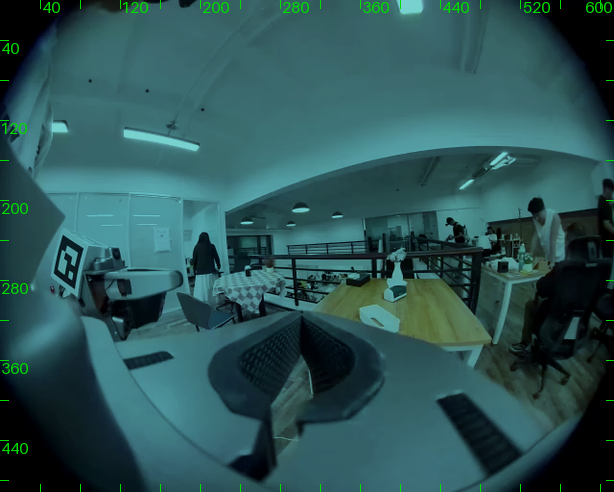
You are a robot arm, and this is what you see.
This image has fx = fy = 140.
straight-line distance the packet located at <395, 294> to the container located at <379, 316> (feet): 0.9
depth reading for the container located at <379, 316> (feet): 2.4
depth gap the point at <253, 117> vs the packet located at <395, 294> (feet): 4.2
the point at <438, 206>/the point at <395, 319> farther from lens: point at <438, 206>
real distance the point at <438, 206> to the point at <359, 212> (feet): 11.3
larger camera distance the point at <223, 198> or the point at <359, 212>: point at <359, 212>
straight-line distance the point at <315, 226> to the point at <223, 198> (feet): 17.5
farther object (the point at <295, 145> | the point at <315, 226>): point at <315, 226>
